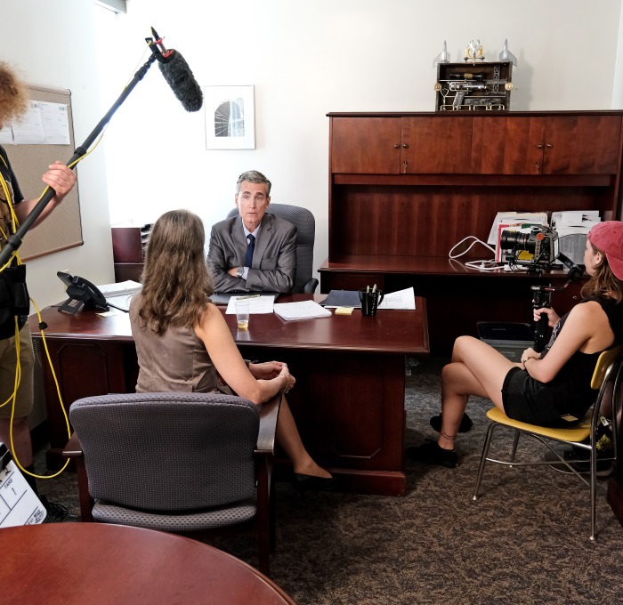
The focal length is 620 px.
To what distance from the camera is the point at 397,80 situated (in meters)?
4.29

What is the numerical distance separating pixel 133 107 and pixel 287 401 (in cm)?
298

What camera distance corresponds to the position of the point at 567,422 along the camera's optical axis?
236 centimetres

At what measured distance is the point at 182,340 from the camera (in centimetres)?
193

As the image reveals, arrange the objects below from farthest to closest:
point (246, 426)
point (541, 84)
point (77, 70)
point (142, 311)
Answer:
point (541, 84) > point (77, 70) > point (142, 311) > point (246, 426)

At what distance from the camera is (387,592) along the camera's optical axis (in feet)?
6.68

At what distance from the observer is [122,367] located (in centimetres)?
272

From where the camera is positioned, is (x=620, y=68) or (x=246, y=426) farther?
(x=620, y=68)

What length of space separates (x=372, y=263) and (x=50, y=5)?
239cm

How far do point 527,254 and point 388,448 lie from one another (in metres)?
2.03

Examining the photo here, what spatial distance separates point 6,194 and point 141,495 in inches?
41.8

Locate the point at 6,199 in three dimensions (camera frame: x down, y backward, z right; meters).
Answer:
(-0.34, -2.04, -1.01)

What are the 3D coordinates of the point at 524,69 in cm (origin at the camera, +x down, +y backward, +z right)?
(-157, -416, 144)

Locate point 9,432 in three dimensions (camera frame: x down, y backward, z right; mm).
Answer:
(493, -2336, -1142)

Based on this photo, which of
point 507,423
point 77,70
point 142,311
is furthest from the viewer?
point 77,70

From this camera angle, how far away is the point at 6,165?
2143 millimetres

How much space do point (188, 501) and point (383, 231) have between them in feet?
10.6

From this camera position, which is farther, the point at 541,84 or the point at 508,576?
the point at 541,84

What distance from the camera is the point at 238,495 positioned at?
1.67 m

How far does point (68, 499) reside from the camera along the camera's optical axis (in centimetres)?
260

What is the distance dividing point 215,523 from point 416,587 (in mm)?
808

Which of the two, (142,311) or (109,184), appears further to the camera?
(109,184)

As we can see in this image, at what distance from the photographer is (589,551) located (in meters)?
2.25
